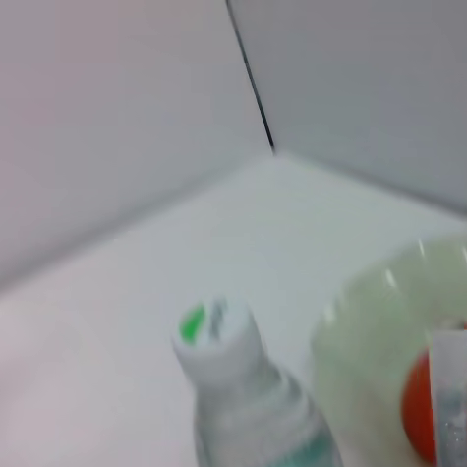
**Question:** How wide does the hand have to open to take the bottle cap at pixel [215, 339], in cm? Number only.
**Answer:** 3

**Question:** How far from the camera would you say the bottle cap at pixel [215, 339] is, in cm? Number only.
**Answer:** 22

